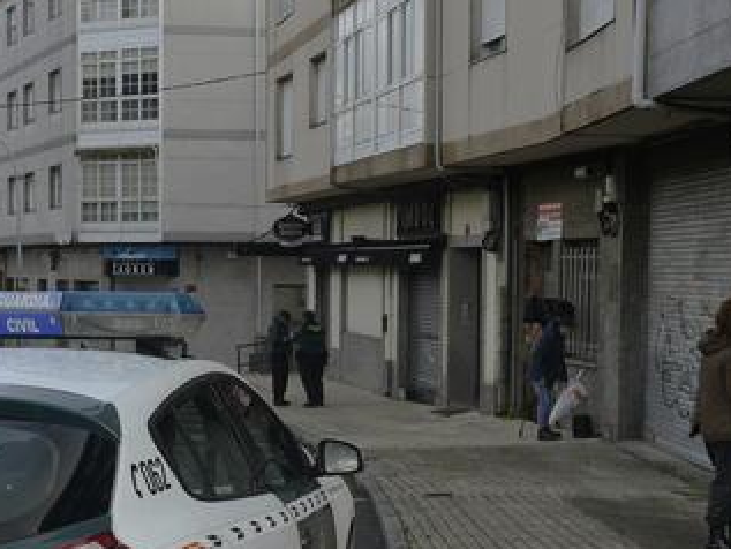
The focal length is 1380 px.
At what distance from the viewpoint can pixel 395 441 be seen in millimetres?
17228

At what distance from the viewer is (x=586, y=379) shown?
17.5 m

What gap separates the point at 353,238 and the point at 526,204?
718 cm

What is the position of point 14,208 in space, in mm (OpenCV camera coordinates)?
(-12891, -2422, 50570)

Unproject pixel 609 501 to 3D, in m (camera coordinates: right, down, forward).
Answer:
(2.10, 1.96, 11.97)

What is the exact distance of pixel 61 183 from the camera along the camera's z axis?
45.7 m

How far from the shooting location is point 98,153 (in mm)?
43323

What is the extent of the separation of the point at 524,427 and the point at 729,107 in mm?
6856

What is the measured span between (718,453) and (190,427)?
567 cm

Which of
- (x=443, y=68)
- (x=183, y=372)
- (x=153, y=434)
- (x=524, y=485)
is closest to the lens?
(x=153, y=434)

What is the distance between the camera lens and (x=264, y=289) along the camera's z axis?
43517 millimetres

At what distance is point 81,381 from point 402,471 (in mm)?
10317

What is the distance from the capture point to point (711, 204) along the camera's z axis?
14327 mm

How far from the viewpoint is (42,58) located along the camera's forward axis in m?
47.2

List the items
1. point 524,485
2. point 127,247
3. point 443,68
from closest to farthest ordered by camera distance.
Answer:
point 524,485, point 443,68, point 127,247

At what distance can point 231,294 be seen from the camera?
43.5 meters

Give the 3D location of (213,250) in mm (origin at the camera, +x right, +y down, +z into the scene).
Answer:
(-4756, -751, 43167)

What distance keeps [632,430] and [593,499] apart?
14.3 ft

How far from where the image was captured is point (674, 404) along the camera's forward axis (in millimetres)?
15063

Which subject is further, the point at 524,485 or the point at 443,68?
the point at 443,68

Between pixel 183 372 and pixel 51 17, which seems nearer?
pixel 183 372

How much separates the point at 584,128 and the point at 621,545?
596 cm

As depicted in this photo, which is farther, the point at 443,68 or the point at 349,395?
the point at 349,395
